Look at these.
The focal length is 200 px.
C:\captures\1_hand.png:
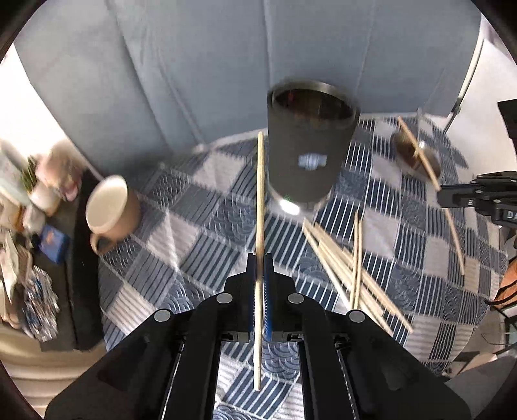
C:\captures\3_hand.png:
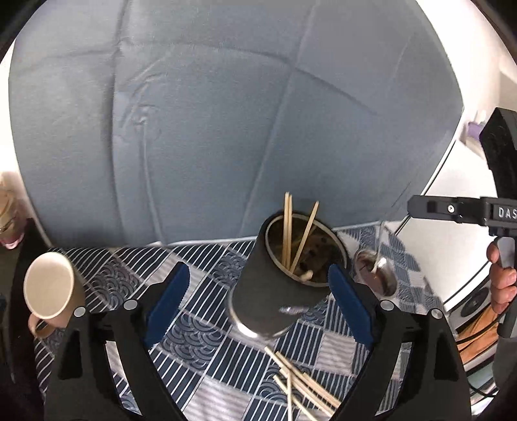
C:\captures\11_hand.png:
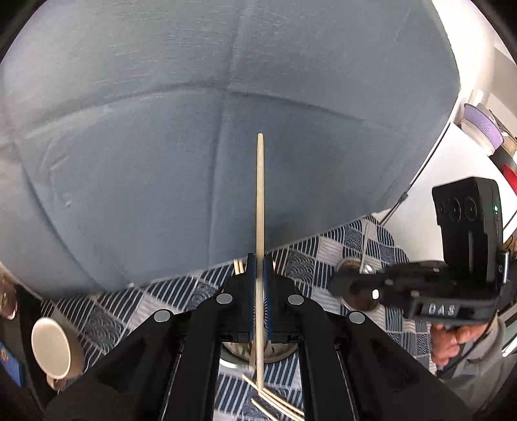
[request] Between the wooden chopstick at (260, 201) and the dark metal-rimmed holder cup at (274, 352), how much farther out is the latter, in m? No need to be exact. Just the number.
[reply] 0.02
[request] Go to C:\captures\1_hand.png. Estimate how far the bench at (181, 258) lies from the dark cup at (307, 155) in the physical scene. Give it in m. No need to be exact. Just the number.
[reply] 0.22
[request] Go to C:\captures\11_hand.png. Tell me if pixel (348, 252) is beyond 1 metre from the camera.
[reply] no
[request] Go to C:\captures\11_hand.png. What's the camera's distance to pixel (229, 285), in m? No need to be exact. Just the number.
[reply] 0.09
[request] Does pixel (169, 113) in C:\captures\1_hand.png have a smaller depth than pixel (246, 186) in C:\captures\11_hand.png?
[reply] no
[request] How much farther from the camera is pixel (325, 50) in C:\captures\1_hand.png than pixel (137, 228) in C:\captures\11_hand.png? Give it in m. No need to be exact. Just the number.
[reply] 0.04
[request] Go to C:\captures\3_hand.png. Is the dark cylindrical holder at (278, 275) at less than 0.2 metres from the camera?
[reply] yes
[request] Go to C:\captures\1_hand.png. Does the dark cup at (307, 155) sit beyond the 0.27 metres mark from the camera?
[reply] no
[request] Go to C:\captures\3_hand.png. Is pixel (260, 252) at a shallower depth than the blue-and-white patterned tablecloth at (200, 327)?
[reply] yes
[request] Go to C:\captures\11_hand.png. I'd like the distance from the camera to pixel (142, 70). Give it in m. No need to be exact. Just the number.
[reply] 0.09
